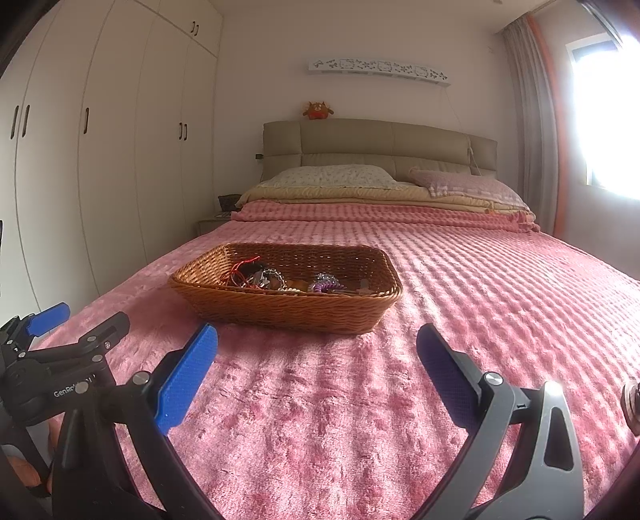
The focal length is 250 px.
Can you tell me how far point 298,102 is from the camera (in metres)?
1.634

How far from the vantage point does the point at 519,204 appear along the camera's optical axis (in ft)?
3.546

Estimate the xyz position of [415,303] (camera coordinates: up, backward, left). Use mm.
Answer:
(-63, -336, -140)

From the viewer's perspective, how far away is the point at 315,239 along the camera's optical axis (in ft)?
2.247

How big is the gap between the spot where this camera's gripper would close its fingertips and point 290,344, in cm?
14.6

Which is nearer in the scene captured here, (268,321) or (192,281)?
(268,321)

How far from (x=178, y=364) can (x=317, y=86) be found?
2.047 m

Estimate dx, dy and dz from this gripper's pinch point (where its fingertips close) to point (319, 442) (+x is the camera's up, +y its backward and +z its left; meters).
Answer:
(-0.097, -0.016, 0.001)

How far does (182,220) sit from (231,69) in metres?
1.374

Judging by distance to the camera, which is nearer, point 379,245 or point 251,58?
point 379,245

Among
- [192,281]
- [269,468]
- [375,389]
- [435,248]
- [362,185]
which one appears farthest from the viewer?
[362,185]

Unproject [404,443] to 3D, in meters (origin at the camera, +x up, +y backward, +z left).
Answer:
(-0.135, -0.137, -0.063)

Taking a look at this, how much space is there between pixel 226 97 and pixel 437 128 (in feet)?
5.663

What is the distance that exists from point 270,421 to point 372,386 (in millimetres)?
95

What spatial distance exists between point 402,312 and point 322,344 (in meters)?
0.125

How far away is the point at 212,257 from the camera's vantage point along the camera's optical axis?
376 millimetres

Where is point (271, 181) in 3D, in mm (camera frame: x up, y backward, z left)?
(414, -1245, 247)

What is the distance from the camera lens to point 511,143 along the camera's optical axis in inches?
59.46

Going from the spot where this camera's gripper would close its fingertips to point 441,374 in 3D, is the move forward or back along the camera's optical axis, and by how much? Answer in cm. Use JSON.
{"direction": "back", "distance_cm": 4.7}

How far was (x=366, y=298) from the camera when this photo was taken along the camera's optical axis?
0.234 m

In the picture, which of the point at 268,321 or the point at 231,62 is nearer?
the point at 268,321

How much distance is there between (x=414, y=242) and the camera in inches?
25.95

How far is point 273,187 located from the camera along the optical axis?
1178 mm

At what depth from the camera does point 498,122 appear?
146.9 cm

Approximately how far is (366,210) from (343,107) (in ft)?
3.586

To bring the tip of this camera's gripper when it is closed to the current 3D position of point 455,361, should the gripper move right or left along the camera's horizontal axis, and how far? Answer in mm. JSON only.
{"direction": "right", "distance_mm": 49}

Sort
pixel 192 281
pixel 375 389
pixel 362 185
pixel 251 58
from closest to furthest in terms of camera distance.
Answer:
pixel 375 389
pixel 192 281
pixel 362 185
pixel 251 58
